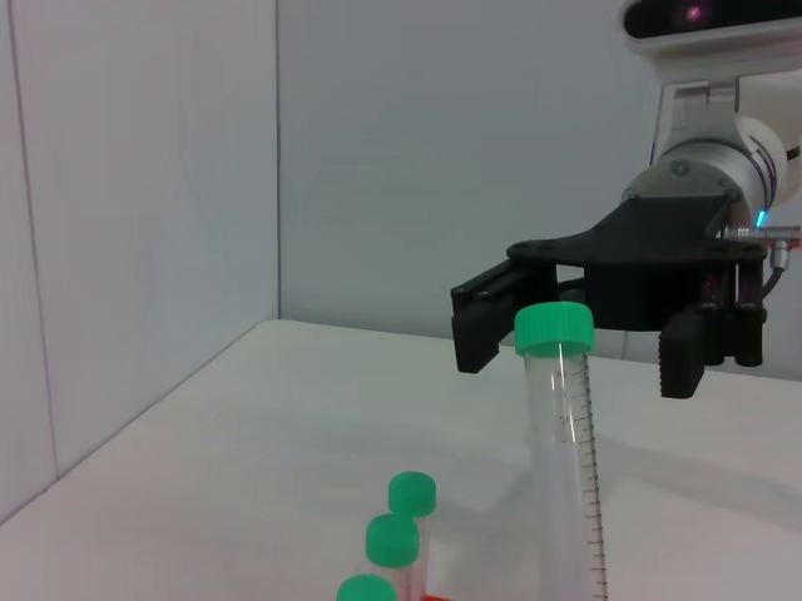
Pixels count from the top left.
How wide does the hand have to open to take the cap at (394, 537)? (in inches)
0.8 in or so.

